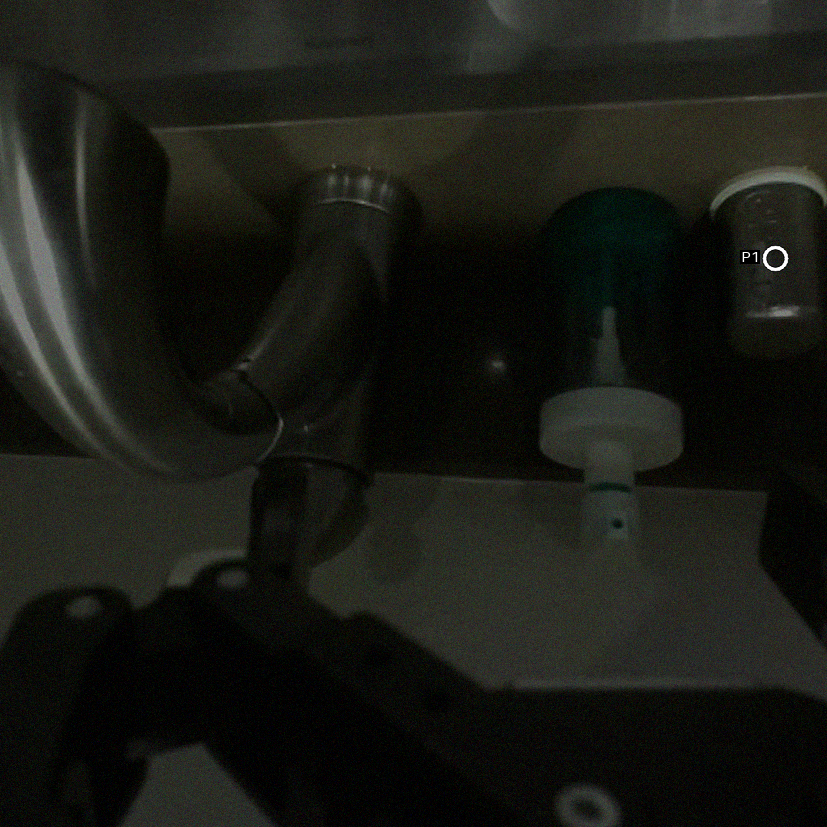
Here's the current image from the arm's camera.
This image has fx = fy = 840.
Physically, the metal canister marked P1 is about 81mm in length.
